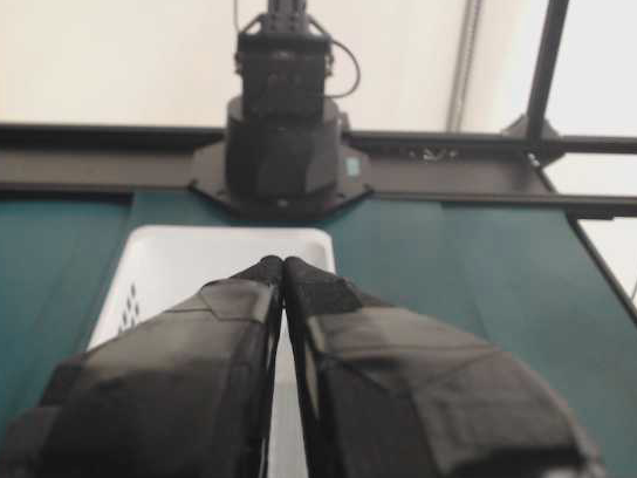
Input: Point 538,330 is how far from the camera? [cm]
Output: Approx. 63.3 cm.
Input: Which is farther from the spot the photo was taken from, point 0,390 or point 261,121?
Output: Point 261,121.
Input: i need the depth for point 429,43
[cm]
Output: Approx. 129.9 cm.
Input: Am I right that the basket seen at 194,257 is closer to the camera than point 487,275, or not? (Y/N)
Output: Y.
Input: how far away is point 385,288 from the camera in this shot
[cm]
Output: Approx. 66.4 cm.
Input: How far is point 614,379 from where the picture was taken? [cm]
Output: Approx. 58.4 cm.
